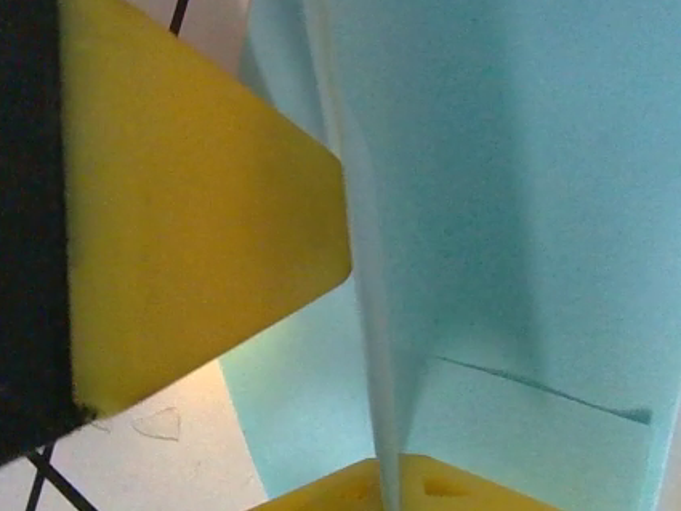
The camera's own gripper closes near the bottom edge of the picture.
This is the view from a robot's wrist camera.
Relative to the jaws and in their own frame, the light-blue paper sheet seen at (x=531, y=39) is 2.1 cm to the right, 5.9 cm up and 3.5 cm forward.
